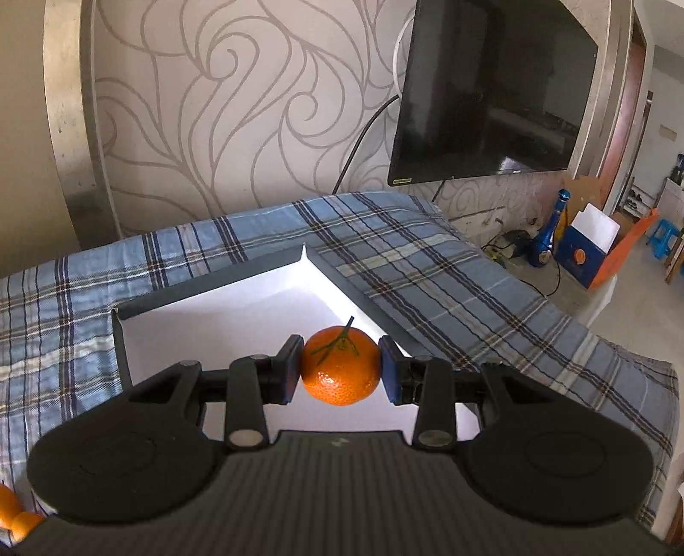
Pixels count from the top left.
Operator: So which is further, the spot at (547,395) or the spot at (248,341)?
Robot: The spot at (248,341), it's more distant.
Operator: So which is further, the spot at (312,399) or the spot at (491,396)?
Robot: The spot at (312,399), it's more distant.
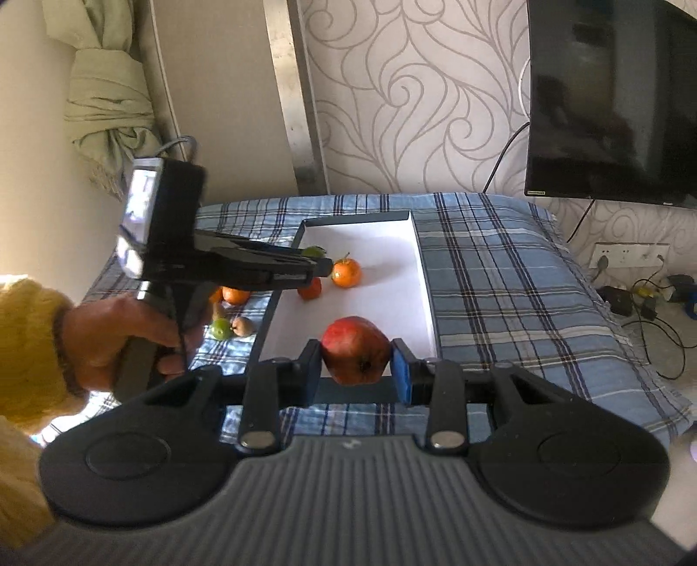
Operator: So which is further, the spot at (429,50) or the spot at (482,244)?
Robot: The spot at (429,50), it's more distant.
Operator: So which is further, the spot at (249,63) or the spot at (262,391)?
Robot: The spot at (249,63), it's more distant.
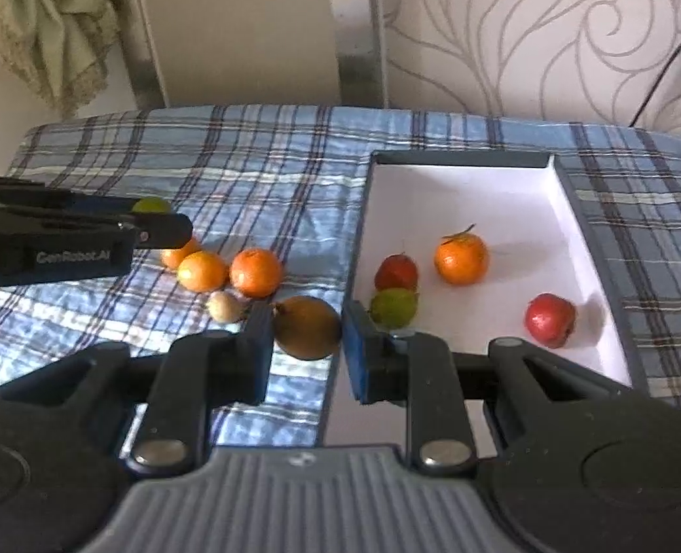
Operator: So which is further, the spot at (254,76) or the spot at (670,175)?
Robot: The spot at (254,76), it's more distant.
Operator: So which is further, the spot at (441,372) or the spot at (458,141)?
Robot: The spot at (458,141), it's more distant.
